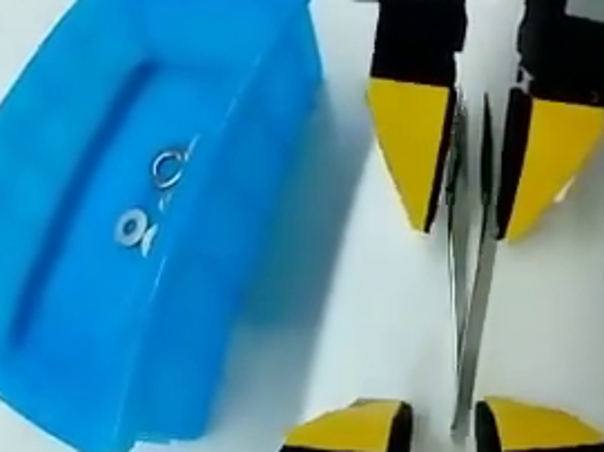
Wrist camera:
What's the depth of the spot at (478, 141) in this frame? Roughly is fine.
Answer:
About 16 cm
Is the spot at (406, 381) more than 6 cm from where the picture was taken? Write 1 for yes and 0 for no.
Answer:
1
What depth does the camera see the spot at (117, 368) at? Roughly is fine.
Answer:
About 15 cm
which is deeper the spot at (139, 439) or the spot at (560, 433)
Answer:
The spot at (139, 439)
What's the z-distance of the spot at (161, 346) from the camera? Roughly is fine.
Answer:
About 11 cm
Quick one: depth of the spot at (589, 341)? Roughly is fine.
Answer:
About 12 cm
